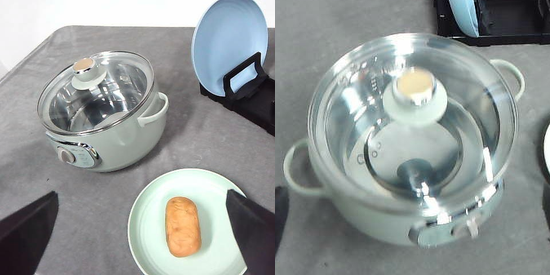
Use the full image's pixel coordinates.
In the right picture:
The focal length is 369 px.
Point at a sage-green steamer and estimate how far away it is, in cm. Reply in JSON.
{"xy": [358, 218], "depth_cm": 42.0}
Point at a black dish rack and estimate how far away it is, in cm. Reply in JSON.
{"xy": [533, 20], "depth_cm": 70.8}
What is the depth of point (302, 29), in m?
0.705
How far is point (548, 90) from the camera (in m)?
0.628
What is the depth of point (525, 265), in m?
0.469
